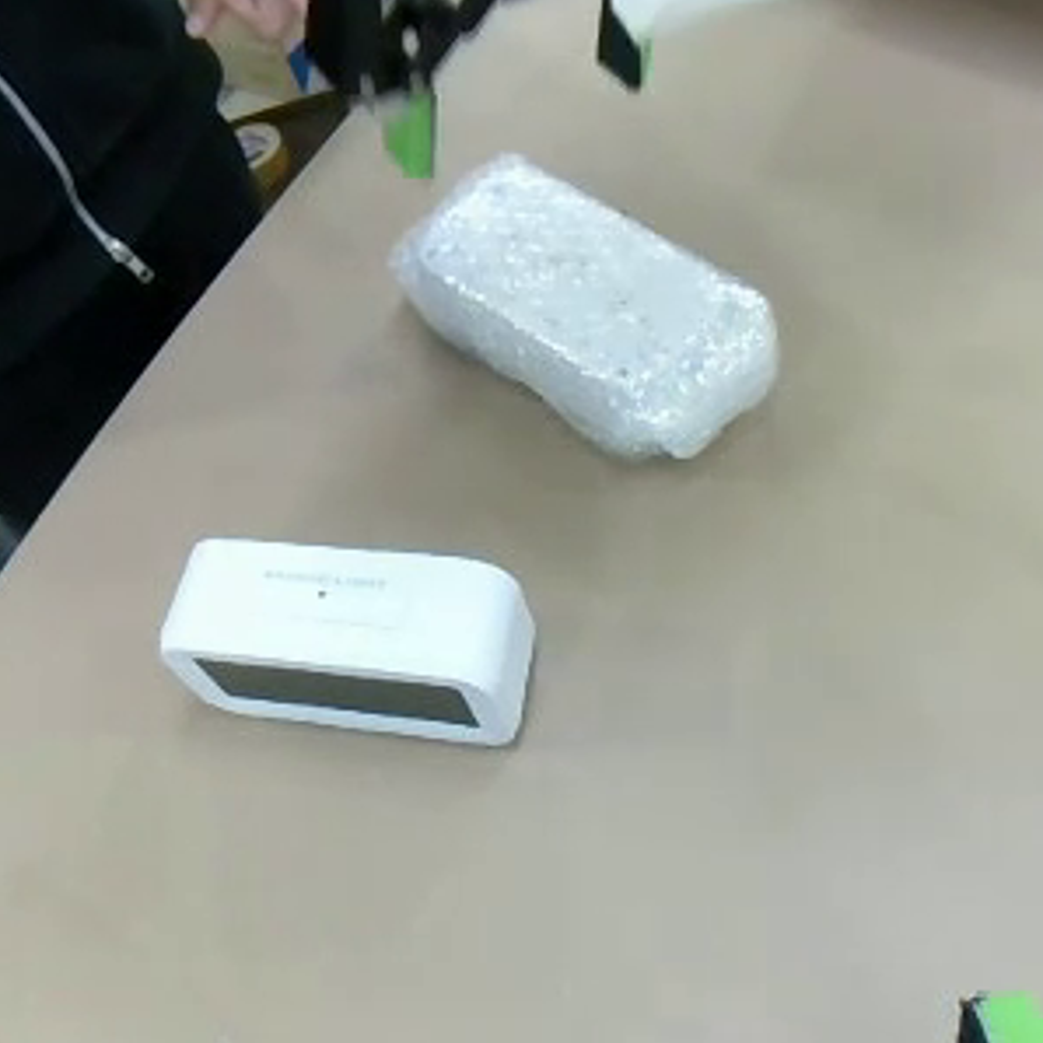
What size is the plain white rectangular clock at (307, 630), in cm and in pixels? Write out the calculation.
Actual size: about 13.8 cm
Edge pixels: (168, 613), (529, 658)
Size in the image = sqrt((529 - 168)^2 + (658 - 613)^2) = 364 px
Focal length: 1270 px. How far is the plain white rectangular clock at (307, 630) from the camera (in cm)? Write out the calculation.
Depth = focal length * actual size / size in the image = 1270 * 13.8 / 364 = 48.1 cm
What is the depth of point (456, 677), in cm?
43.9
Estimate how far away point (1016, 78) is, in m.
0.583
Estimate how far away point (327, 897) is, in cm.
49.1
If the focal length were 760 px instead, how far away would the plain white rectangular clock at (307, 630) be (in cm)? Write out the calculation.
Depth = focal length * actual size / size in the image = 760 * 13.8 / 364 = 28.8 cm
